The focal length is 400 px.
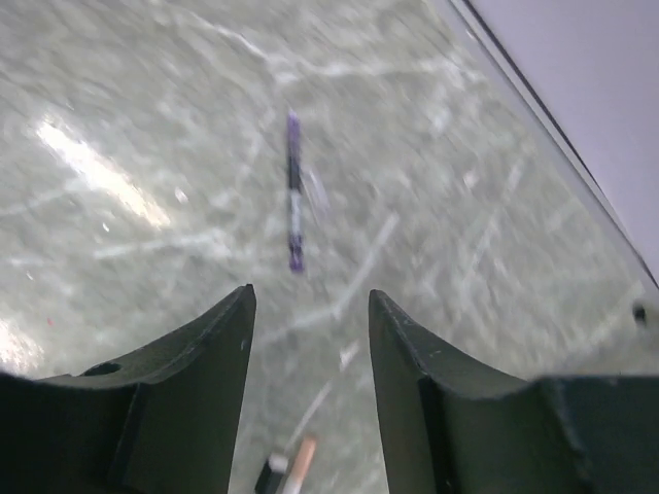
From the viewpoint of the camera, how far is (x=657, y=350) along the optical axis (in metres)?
0.490

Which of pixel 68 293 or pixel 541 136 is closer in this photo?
pixel 68 293

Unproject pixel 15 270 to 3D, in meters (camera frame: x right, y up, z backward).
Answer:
(-0.188, -0.012, -0.240)

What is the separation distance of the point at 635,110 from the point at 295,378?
1.299ft

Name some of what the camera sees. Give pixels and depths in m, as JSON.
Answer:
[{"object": "purple pen", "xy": [295, 196], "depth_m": 0.303}]

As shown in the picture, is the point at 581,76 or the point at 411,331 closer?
the point at 411,331

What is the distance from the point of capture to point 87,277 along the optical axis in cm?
25.4

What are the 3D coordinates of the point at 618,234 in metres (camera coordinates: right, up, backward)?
(0.347, 0.019, -0.476)

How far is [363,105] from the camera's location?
0.331 metres

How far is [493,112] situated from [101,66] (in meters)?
0.332

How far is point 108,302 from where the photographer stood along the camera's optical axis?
0.259 metres

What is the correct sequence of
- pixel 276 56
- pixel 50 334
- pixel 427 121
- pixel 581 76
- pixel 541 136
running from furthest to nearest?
pixel 541 136, pixel 581 76, pixel 427 121, pixel 276 56, pixel 50 334

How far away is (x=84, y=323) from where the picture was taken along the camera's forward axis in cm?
25.4

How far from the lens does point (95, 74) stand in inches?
10.02

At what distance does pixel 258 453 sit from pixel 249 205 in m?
0.185

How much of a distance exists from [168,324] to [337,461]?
0.175m

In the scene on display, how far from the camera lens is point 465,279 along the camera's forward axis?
0.374m

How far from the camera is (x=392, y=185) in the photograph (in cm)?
34.2
